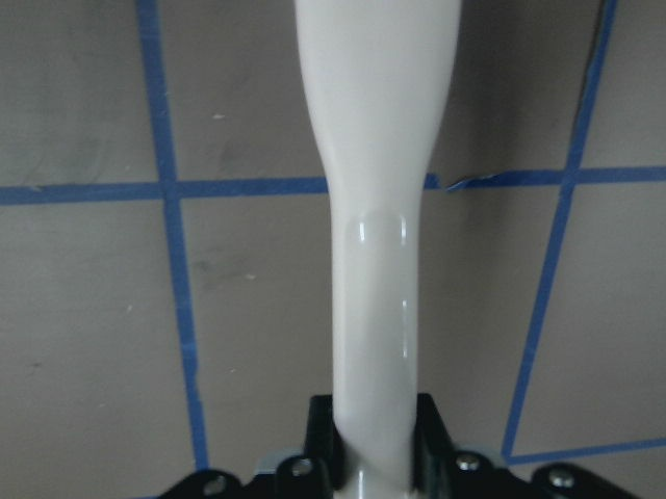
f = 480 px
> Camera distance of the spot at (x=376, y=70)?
The camera is 119mm from the spot at (x=376, y=70).
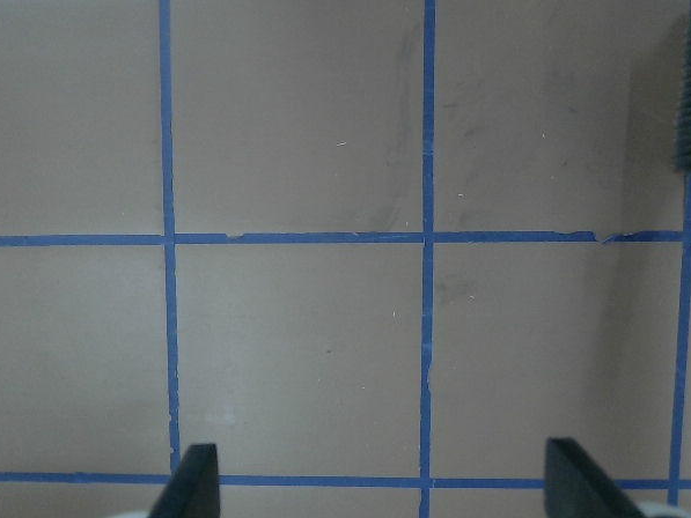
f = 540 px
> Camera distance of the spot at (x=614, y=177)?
The camera is 493mm from the spot at (x=614, y=177).
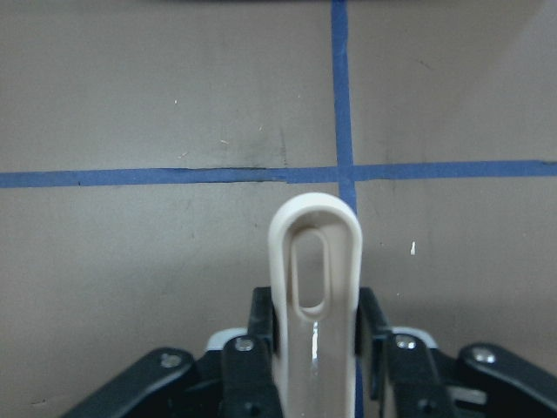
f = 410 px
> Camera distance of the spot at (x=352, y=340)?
The camera is 152mm from the spot at (x=352, y=340).
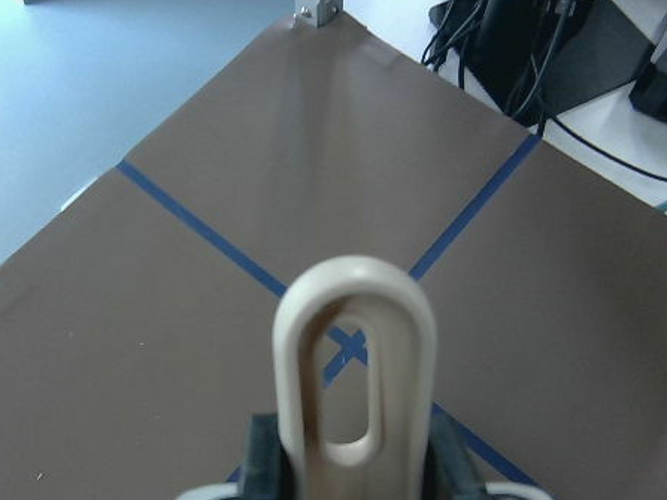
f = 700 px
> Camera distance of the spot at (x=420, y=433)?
The camera is 142mm from the spot at (x=420, y=433).
